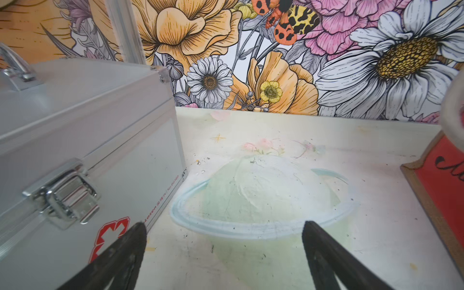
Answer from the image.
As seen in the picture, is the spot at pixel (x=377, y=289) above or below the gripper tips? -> Below
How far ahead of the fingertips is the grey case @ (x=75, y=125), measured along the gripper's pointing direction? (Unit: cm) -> About 3.3 centimetres
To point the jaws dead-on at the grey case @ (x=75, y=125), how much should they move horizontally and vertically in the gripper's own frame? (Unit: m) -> Left: 0.095 metres / up: 0.050 metres
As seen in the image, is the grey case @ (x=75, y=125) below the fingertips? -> No
